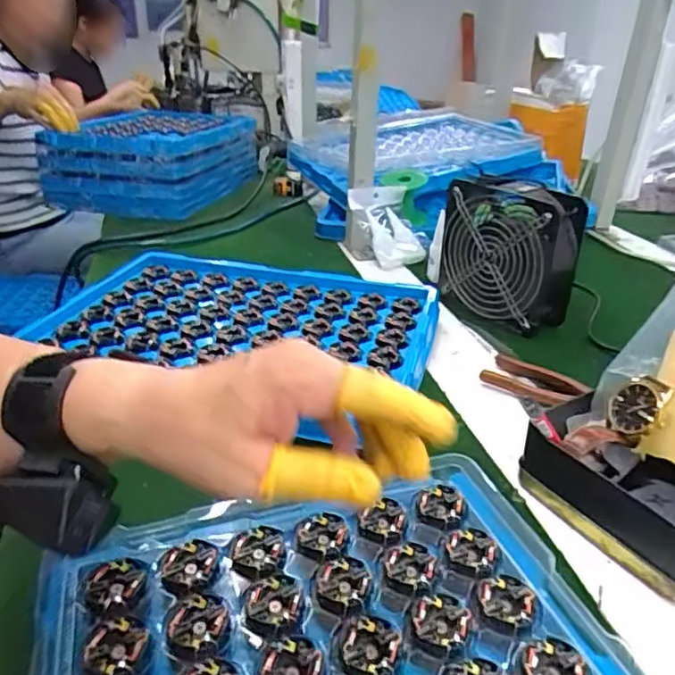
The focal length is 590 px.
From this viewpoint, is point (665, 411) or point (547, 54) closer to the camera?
point (665, 411)

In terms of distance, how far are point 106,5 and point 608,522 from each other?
2397 mm

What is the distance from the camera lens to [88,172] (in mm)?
984

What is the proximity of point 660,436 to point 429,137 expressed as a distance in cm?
84.7

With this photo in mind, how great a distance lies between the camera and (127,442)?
9.95 inches

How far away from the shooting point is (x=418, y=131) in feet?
3.560

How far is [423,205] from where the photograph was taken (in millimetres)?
930

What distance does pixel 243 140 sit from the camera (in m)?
1.187

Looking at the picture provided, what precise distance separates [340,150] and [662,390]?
0.751m

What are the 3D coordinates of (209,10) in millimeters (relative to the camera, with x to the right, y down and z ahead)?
(-278, -710, 1272)

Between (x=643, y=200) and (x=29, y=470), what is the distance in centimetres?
114.1

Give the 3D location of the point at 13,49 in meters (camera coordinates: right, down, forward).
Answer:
(-0.704, -0.626, 1.275)

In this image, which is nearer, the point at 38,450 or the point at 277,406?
the point at 277,406

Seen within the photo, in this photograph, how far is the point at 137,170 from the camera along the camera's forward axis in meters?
0.960

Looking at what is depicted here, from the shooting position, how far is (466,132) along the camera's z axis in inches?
42.76

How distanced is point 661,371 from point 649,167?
0.877 metres

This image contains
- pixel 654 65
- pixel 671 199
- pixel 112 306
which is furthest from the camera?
pixel 671 199

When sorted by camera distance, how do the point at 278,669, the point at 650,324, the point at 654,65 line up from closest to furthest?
the point at 278,669
the point at 650,324
the point at 654,65

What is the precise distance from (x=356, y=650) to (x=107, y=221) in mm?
893

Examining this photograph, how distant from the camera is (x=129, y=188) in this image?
97.6 centimetres

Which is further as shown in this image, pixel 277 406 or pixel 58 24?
pixel 58 24

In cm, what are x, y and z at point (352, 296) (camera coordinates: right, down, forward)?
(1.6, -4.5, 65.0)

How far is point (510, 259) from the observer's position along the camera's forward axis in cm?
63.0
